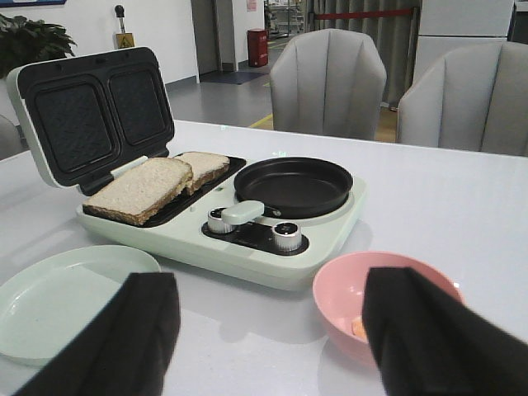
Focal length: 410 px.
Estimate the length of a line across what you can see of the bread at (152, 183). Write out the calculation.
Real size ≈ 13.4 cm
Endpoints: (107, 217), (182, 162)
Apparent size = sqrt((182 - 107)^2 + (217 - 162)^2) = 93 px
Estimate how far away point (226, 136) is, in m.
1.006
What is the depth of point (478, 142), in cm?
125.3
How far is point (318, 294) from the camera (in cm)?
38.3
